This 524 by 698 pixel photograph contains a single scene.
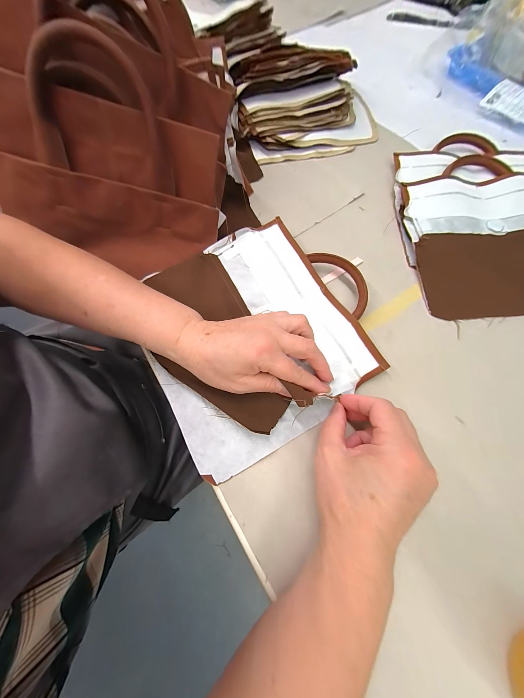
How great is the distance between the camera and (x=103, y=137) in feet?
0.79

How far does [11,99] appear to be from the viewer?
21.5 cm

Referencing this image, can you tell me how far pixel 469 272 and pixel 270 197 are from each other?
29.7cm

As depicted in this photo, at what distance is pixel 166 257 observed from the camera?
0.975 ft

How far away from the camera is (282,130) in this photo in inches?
15.01

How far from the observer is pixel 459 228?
31.3cm

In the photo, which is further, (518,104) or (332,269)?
(518,104)

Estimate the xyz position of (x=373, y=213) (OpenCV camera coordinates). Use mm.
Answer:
(168, -204, 342)

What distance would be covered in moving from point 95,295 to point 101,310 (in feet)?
0.05

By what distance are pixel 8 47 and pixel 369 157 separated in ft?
1.52

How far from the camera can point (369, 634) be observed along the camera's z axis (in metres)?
0.14

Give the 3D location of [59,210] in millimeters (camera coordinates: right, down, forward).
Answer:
(-245, -168, 274)

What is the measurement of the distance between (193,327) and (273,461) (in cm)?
15.1

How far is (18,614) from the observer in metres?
0.13

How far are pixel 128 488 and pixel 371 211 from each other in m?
0.46

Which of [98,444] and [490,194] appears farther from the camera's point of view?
[490,194]

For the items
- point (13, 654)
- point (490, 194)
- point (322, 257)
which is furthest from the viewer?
point (490, 194)

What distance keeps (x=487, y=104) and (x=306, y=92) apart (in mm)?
337

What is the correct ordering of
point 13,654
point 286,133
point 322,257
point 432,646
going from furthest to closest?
point 286,133, point 322,257, point 432,646, point 13,654

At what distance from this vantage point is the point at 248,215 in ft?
1.11

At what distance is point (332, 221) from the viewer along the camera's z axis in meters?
0.34

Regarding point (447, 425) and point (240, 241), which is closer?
point (447, 425)

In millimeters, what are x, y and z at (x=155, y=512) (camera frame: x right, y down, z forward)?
(-162, 249, 345)
